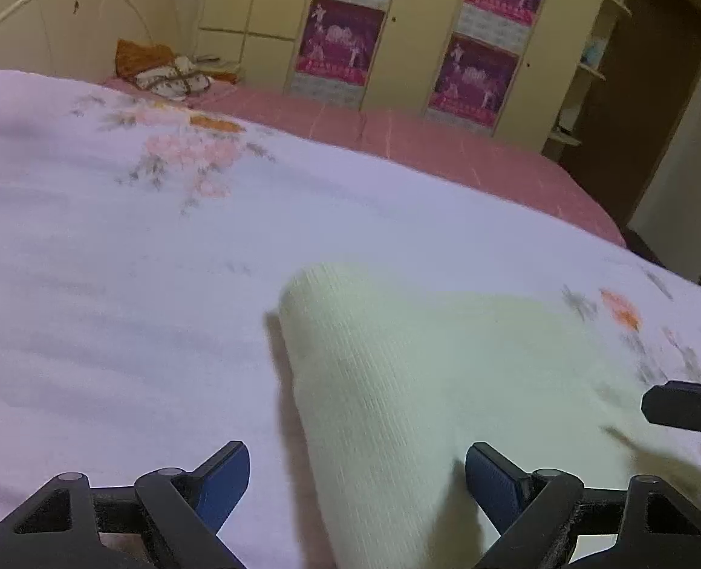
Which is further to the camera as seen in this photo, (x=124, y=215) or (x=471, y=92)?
(x=471, y=92)

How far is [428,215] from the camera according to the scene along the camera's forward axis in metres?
0.35

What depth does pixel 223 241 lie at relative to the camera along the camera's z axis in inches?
9.91

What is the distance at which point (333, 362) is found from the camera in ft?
0.56

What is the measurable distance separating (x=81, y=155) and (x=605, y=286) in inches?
17.41

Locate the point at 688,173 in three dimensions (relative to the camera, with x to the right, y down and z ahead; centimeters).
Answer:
(264.4, -99.0, 275.7)

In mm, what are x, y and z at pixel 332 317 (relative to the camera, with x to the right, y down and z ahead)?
(-7, 14, 185)

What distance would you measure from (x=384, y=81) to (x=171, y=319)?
8.034 ft

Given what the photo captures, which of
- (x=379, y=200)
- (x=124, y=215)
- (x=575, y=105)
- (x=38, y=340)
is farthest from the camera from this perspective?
(x=575, y=105)

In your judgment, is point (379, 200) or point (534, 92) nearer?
point (379, 200)

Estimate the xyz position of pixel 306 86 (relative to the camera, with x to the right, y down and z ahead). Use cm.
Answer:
(-24.5, -111.6, 234.7)

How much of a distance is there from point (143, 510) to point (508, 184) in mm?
1532

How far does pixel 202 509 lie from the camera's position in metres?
0.10

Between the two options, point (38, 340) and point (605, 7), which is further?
point (605, 7)

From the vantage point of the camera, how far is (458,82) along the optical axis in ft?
7.65

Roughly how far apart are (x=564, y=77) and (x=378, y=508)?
2815 mm

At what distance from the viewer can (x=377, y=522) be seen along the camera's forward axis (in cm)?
11.7

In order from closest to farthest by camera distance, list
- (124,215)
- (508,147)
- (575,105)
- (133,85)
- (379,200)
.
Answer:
(124,215) → (379,200) → (133,85) → (508,147) → (575,105)

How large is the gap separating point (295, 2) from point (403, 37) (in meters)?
0.61

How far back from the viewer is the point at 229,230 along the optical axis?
0.856 feet

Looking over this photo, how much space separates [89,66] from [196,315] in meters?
1.52

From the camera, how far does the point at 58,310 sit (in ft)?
0.59

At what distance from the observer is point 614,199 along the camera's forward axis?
318.2 centimetres
